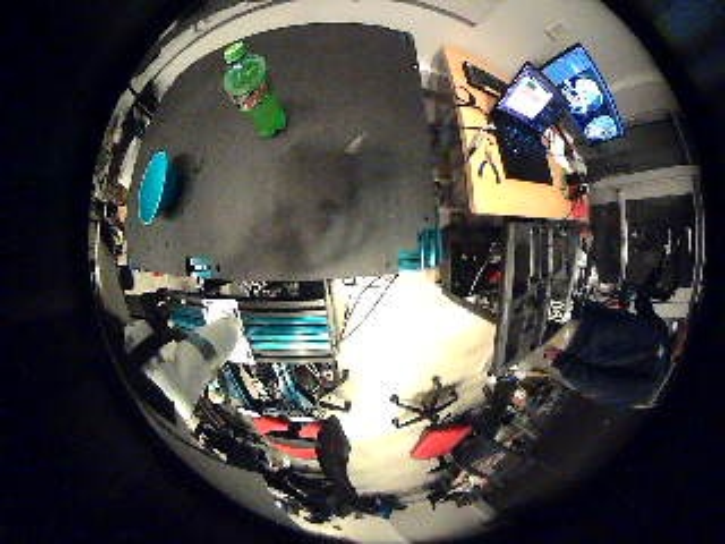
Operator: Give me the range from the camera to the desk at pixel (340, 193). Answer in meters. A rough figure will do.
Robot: About 0.33 m
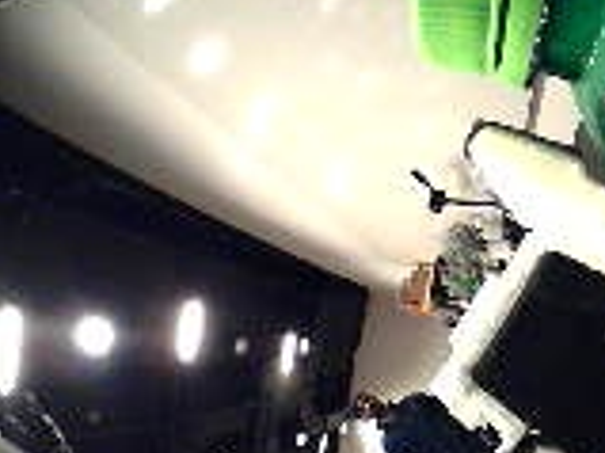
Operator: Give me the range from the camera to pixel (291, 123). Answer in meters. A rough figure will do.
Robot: About 1.24 m
